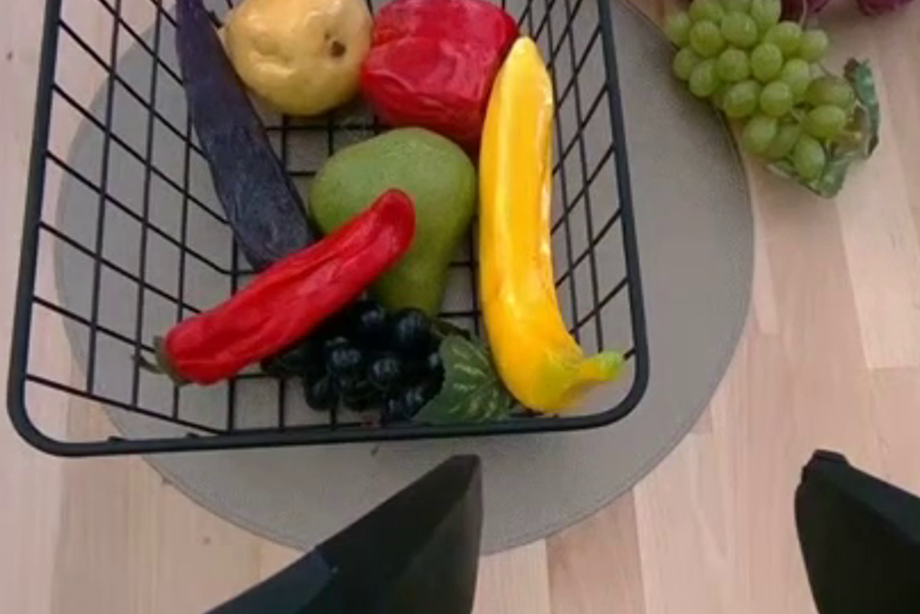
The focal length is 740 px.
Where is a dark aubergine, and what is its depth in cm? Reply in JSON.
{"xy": [231, 119], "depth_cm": 35.2}
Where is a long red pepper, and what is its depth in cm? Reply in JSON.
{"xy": [291, 293], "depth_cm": 31.7}
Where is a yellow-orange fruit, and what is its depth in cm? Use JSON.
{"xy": [293, 35], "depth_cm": 36.0}
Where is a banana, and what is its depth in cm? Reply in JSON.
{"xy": [517, 213], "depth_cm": 33.9}
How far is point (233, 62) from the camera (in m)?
0.37
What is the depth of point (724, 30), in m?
0.41
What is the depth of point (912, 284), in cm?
44.9
